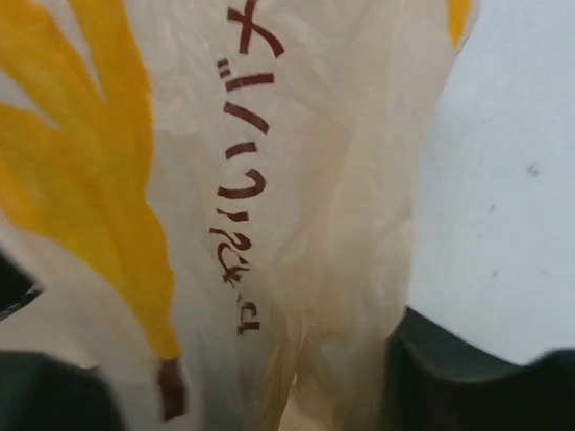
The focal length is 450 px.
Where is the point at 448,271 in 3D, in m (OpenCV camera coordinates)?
(0.125, 0.043, 0.342)

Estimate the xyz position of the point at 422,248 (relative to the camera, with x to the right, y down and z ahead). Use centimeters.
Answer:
(10.4, 2.5, 34.3)

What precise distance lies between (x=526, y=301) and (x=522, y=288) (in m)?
0.010

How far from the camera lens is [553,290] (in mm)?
352

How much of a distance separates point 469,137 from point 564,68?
0.411 feet

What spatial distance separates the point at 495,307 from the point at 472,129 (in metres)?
0.146

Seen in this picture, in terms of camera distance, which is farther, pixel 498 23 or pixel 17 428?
pixel 498 23

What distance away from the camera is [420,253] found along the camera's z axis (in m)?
0.342

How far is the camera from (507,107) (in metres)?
0.377

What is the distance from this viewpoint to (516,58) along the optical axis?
0.388 metres

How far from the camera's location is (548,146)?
0.376 metres

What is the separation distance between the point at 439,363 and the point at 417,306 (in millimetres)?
277

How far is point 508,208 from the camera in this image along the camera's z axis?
1.180 feet

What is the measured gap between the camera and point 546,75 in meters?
0.389

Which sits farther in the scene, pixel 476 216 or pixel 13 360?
pixel 476 216

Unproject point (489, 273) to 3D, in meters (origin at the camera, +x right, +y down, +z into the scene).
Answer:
(0.160, 0.046, 0.347)

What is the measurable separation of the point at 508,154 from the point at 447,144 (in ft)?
0.184

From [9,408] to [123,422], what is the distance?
20mm

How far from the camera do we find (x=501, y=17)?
1.292ft

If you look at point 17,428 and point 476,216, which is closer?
point 17,428

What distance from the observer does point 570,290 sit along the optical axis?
0.354 metres
